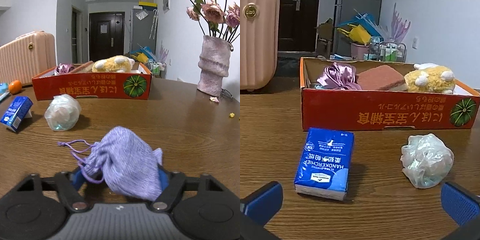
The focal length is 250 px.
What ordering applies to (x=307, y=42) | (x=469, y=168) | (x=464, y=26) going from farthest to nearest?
(x=307, y=42), (x=464, y=26), (x=469, y=168)

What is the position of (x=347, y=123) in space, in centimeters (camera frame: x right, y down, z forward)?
(-2.0, 0.5, 39.4)

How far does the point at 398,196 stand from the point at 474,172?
0.135 meters

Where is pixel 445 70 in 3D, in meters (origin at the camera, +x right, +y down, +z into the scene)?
(0.152, -0.090, 0.420)

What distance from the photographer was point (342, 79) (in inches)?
16.84

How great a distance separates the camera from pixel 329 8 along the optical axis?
440.7 centimetres

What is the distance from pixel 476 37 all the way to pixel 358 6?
2.050m

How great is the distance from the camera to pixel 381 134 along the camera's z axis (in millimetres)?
406

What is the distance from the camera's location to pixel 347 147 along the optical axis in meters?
0.272

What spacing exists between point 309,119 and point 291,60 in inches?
40.67

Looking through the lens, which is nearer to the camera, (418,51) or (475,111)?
(475,111)

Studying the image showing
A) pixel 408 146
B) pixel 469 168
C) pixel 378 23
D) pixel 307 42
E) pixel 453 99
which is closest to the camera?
pixel 408 146

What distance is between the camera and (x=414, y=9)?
1928 mm

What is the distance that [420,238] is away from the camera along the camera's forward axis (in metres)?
0.219

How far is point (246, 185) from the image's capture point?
258mm

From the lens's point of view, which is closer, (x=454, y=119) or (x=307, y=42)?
(x=454, y=119)

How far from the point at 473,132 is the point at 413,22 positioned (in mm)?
1766

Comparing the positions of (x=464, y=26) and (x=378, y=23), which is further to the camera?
(x=378, y=23)

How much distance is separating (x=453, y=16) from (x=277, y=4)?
124.8 centimetres

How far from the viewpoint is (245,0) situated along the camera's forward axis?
415 millimetres

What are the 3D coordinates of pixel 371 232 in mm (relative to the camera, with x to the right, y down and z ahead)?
(11, 108, 222)

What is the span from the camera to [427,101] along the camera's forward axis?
40.7 centimetres

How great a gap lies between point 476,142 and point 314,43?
15.252ft
